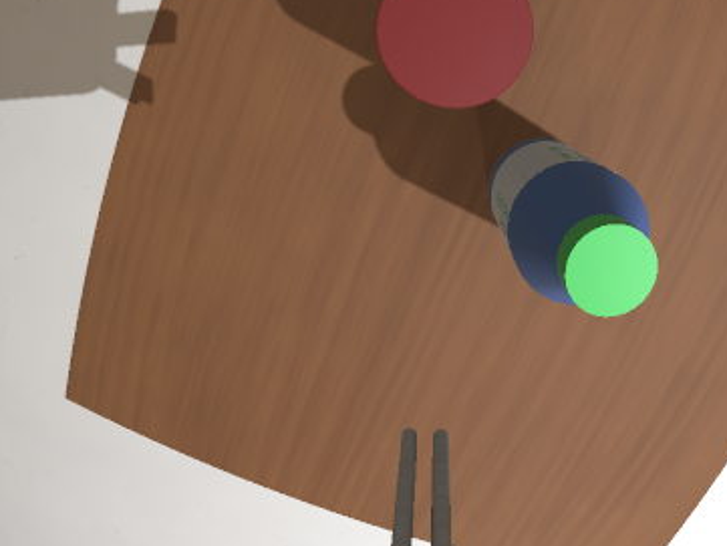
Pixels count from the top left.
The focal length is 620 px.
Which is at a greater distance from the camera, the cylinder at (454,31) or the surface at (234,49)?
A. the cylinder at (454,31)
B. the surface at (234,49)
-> B
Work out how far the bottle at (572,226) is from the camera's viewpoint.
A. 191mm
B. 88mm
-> A
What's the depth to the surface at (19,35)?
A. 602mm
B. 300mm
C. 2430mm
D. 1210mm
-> B
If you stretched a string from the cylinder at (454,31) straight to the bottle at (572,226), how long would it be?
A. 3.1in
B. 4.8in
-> A
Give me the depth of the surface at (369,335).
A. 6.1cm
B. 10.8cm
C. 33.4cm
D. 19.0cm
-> C
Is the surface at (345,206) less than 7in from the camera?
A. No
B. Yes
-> A
